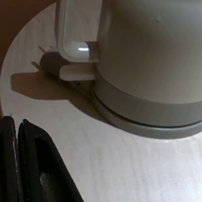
Q: Calculate the distance from the spot at pixel (107, 20) to the white kettle at (177, 27).
A: about 64 mm
Q: dist the spot at pixel (186, 122) to the spot at pixel (156, 151)?
A: about 44 mm
Q: Estimate the distance between the camera and the white kettle at (177, 27).
A: about 403 mm
